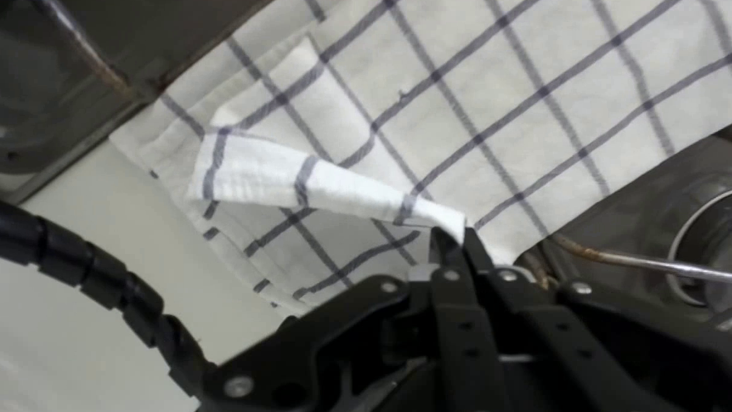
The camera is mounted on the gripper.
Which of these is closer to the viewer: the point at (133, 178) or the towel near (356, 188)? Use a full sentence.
Between the point at (133, 178) and the towel near (356, 188), the lens is nearest to the towel near (356, 188).
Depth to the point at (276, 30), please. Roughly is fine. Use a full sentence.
Relative to the camera, the point at (276, 30) sits at a depth of 21 cm.
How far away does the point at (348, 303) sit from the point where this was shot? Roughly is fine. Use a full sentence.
The z-distance from the camera to the point at (348, 303) is 11 cm.
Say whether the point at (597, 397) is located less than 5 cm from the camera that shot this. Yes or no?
no
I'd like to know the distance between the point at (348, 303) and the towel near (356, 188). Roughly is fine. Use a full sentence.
In the real scene, the point at (348, 303) and the towel near (356, 188) are separated by 6 cm, point to point.
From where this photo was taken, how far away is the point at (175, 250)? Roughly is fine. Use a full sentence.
The camera sees the point at (175, 250) at a depth of 24 cm.
